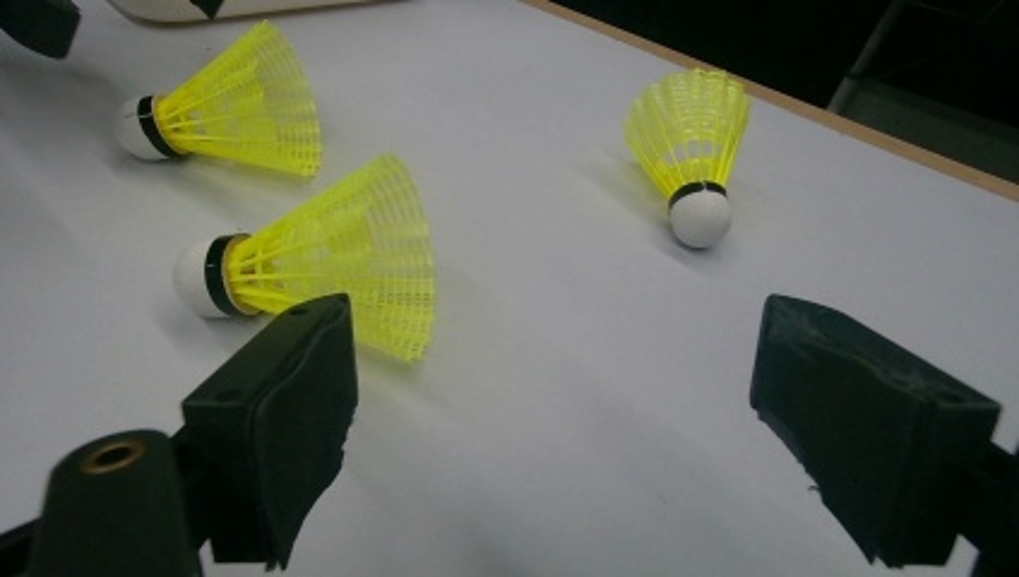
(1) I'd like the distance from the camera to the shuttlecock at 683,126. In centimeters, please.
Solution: 24.7
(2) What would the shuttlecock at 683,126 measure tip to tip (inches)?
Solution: 2.9
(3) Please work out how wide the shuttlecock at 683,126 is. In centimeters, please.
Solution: 5.1
